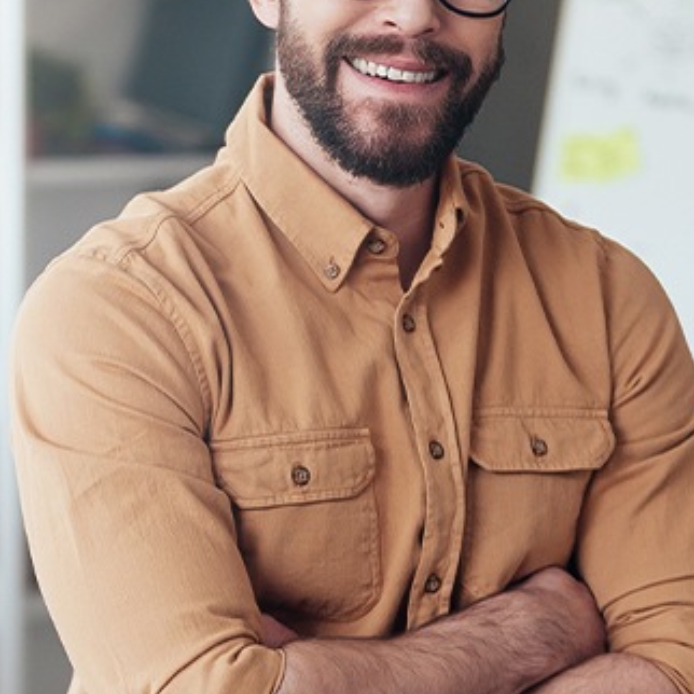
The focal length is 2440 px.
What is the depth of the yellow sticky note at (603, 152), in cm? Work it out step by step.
Endpoints: (558, 162), (640, 151)
True span ~ 14.4 cm
Apparent span = sqrt((640 - 558)**2 + (162 - 151)**2) = 83 px
Distance = focal length * true span / apparent span = 2440 * 14.4 / 83 = 423.3 cm
